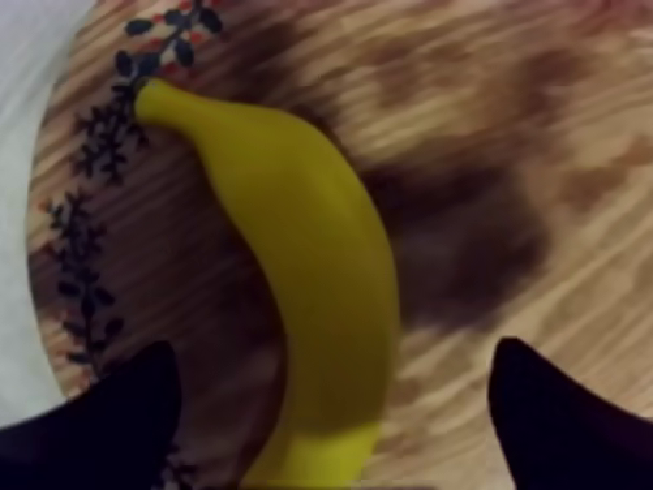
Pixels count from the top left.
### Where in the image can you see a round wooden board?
(579, 157)

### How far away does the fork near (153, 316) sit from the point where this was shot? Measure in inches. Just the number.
no fork in this image

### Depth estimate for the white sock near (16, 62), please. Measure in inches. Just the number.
not in this picture

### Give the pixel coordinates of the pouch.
pouch not visible

